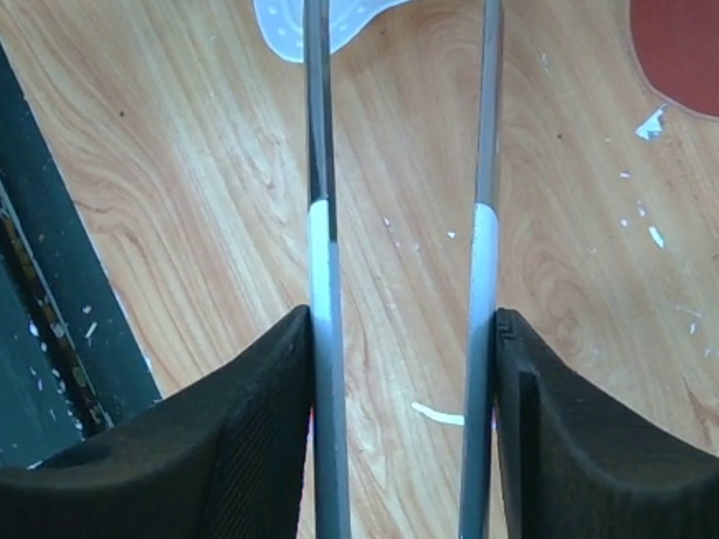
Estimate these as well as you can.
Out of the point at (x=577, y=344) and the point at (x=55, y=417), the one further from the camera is the point at (x=55, y=417).
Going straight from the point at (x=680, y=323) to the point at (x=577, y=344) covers 4.0 cm.
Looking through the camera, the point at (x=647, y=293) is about 26.5 cm away.
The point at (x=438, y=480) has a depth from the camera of 29.1 cm.
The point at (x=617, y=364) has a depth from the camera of 27.0 cm.
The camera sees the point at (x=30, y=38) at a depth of 30.3 cm.
